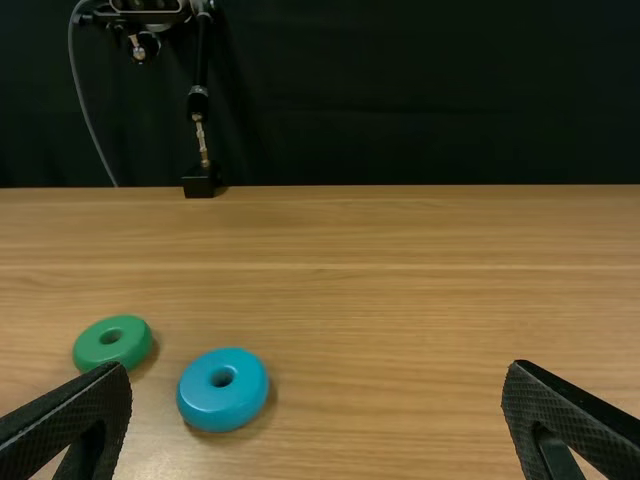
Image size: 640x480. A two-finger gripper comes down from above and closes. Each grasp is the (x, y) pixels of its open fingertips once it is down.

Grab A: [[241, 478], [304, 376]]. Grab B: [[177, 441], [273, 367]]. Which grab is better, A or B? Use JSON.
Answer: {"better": "B", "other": "misses"}

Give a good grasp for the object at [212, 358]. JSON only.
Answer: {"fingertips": [[164, 415], [282, 377]]}

